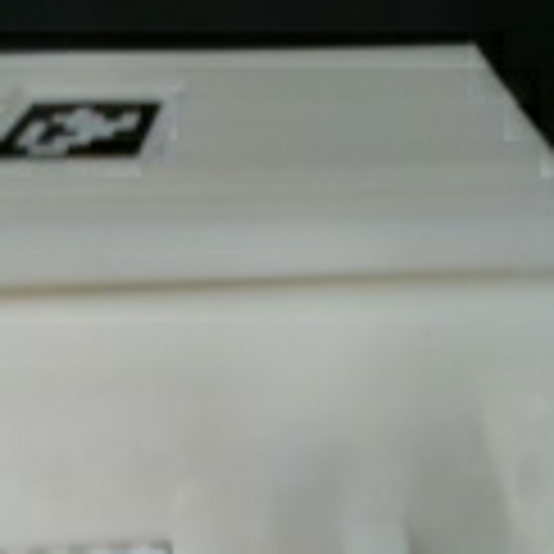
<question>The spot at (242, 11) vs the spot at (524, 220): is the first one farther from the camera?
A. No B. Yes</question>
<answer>B.</answer>
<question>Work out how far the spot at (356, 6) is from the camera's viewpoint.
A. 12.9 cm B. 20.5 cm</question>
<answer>A.</answer>
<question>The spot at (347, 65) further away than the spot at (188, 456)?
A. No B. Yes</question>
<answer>B.</answer>
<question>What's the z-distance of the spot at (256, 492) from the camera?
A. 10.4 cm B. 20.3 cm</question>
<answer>A.</answer>
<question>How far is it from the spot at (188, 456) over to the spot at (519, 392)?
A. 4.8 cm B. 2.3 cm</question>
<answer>A.</answer>
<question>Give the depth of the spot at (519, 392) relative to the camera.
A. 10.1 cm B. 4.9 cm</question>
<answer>A.</answer>
